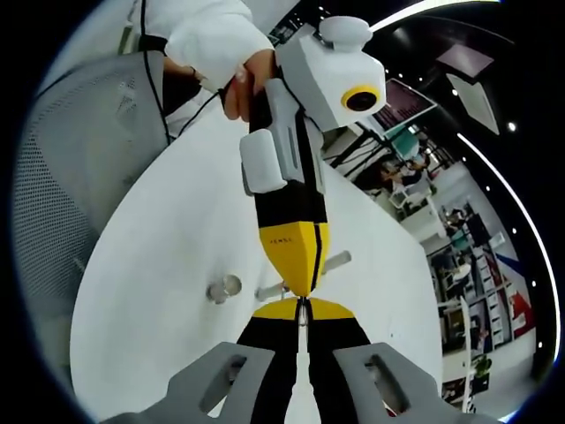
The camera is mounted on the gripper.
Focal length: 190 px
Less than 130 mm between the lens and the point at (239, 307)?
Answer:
no
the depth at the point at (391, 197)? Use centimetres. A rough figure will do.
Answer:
The camera is 221 cm from the point at (391, 197).
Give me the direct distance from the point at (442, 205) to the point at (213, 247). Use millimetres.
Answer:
About 5899 mm.
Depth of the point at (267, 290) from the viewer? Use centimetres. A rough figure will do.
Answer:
Roughly 21 cm from the viewpoint.
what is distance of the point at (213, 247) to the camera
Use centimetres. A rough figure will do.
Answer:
Roughly 23 cm.
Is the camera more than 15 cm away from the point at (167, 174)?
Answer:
yes
